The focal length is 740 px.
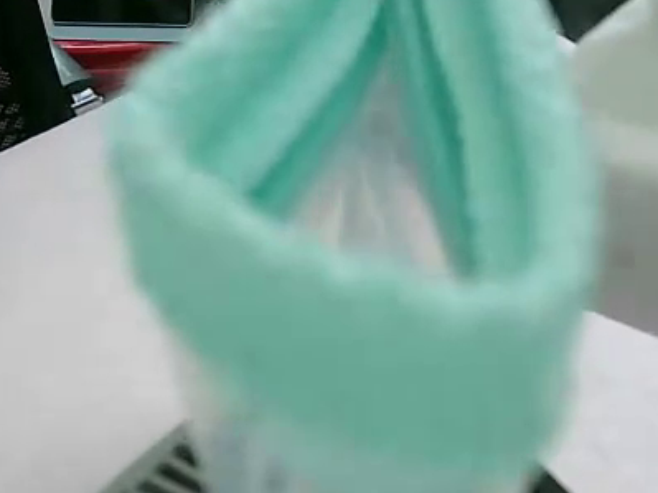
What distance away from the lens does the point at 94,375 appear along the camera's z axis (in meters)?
0.291

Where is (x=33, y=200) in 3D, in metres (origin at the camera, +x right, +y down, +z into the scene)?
(-0.144, -0.023, 0.374)

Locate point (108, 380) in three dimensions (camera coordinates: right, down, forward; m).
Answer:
(-0.083, 0.050, 0.288)

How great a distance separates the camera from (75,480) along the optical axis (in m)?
0.260

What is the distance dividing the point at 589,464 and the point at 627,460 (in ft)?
0.042

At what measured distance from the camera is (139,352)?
0.970ft

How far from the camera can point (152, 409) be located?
0.275 meters

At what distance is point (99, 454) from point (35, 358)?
5.8 cm

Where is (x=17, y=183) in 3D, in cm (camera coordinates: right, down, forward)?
(-15.8, -3.2, 38.7)

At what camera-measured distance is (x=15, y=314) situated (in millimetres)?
321

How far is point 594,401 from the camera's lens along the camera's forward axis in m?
0.263

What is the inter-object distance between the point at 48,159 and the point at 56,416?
167 millimetres

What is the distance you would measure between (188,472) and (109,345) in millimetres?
181

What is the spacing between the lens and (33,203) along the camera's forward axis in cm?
37.2

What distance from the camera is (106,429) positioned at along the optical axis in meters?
0.273

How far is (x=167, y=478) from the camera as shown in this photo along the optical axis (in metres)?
0.129
